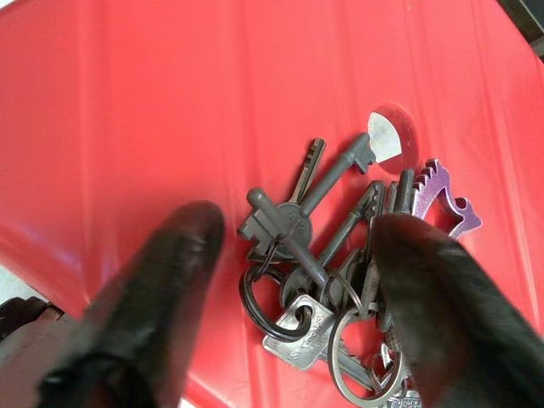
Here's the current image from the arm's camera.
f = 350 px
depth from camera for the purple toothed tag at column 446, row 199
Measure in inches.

Roughly 6.0 inches.

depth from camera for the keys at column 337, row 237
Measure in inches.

Roughly 5.0 inches.

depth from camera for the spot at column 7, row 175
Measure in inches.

Roughly 3.4 inches.

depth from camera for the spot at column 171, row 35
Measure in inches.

Roughly 4.5 inches.

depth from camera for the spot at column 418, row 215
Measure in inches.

Roughly 5.6 inches.

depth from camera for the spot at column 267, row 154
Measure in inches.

Roughly 4.9 inches.

